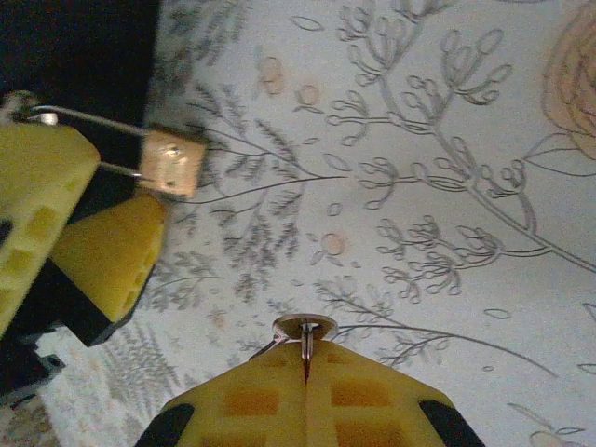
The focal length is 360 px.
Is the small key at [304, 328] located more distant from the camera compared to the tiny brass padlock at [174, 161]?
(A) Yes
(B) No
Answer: (B)
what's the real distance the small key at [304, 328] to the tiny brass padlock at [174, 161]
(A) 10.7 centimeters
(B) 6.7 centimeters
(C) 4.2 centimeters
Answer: (A)
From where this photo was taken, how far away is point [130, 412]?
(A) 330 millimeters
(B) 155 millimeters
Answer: (A)
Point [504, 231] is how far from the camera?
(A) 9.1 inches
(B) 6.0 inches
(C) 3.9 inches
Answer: (C)
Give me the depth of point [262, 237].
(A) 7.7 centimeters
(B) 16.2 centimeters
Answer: (B)
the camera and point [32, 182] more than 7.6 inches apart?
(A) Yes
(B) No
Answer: (B)
